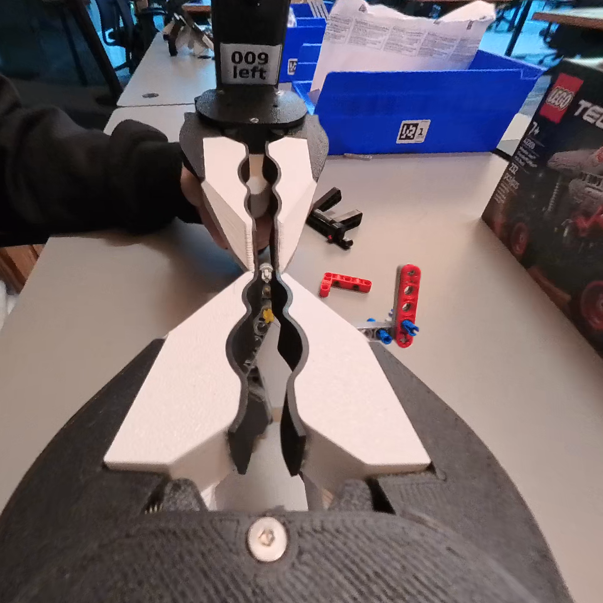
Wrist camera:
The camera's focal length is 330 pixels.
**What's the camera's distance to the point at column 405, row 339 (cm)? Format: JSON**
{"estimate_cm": 16.6}

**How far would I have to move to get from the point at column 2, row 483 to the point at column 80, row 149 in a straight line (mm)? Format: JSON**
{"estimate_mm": 270}

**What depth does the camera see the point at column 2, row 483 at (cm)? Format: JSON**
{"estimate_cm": 15.5}

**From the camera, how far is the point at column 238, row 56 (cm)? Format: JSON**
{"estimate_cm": 21.1}

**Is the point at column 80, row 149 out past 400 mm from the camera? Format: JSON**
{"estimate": false}

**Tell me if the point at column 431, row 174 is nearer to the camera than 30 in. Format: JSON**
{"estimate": true}

